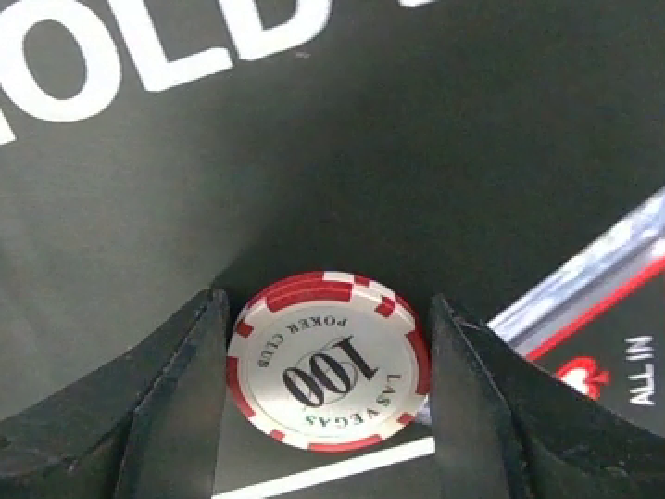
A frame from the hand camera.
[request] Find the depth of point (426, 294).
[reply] As far as I can tell, point (426, 294) is 150 mm from the camera.
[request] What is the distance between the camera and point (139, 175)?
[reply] The distance from the camera to point (139, 175) is 139 mm.
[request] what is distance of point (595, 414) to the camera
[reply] The distance from the camera to point (595, 414) is 88 mm.
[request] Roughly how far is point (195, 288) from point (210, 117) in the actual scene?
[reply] distance from point (195, 288) to point (210, 117) is roughly 35 mm
